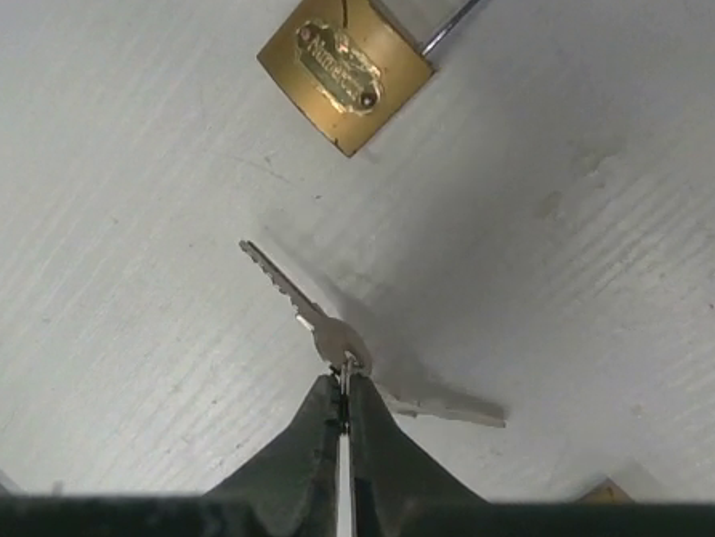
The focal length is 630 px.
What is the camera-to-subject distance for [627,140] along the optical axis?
0.437ft

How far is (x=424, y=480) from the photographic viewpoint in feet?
0.273

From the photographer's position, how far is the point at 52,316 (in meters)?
0.182

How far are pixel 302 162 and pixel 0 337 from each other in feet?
0.373

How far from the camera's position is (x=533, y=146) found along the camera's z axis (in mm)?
138

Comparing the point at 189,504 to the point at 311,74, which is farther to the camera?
the point at 311,74

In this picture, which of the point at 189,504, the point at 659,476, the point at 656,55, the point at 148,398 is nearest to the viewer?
the point at 189,504

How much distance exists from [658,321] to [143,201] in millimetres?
130

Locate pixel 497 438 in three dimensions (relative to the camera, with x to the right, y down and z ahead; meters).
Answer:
(0.036, 0.044, 0.159)

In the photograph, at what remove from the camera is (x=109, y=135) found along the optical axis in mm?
161

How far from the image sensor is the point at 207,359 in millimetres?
173

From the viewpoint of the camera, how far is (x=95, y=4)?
0.499 ft

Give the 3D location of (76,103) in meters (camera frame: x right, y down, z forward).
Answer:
(-0.072, -0.042, 0.161)

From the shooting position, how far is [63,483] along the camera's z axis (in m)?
0.201

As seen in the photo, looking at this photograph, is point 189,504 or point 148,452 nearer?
point 189,504

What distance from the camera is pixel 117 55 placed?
15.4cm

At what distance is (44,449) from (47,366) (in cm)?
3.2

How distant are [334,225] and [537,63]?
58mm

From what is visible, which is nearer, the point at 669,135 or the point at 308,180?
the point at 669,135

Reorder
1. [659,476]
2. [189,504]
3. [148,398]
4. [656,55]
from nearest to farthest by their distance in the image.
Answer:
[189,504]
[656,55]
[659,476]
[148,398]

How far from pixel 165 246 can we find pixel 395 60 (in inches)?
3.08

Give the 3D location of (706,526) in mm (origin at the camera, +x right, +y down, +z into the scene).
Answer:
(19, 14, 33)

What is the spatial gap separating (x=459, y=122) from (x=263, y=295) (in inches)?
2.58
